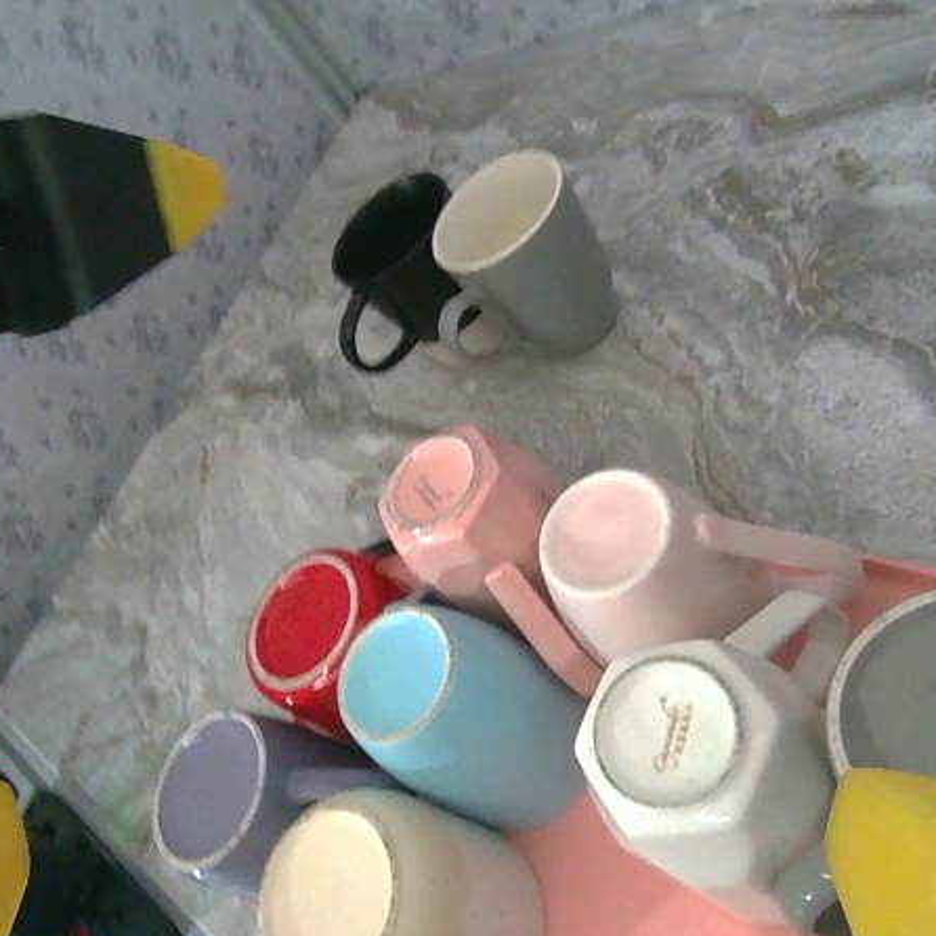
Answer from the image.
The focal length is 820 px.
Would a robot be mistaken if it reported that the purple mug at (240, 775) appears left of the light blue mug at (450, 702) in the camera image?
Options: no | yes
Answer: no
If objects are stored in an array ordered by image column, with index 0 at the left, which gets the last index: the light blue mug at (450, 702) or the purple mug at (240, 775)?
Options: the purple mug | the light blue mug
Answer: the light blue mug
